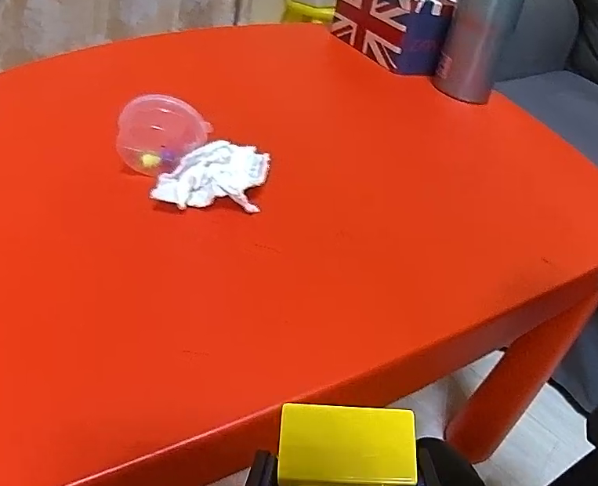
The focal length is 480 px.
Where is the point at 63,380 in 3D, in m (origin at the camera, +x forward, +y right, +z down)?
(0.193, -0.107, 0.056)

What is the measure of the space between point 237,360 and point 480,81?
16.31 inches

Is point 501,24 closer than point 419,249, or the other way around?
point 419,249

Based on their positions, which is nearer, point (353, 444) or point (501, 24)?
point (353, 444)

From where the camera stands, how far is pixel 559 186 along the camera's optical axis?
0.38 m

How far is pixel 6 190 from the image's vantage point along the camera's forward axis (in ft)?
0.98

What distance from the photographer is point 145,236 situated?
0.886 feet

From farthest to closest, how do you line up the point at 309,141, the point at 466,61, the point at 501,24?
the point at 466,61 > the point at 501,24 > the point at 309,141

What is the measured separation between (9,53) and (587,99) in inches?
49.79

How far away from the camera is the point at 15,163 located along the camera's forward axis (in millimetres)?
327

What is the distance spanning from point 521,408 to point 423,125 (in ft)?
1.29

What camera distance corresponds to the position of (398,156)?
0.37m

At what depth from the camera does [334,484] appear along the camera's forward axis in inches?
3.72

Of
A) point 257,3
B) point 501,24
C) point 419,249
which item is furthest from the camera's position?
point 257,3

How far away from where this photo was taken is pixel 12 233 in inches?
10.44

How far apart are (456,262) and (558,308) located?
95 mm

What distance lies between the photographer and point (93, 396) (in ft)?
0.62

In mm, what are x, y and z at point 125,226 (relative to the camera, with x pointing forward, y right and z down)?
(275, -102, -13)

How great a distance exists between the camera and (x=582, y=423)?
0.72 meters

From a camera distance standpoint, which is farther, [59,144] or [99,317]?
[59,144]

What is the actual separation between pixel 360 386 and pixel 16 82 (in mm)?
487

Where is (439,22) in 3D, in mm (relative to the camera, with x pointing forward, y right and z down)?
(486, 147, -254)
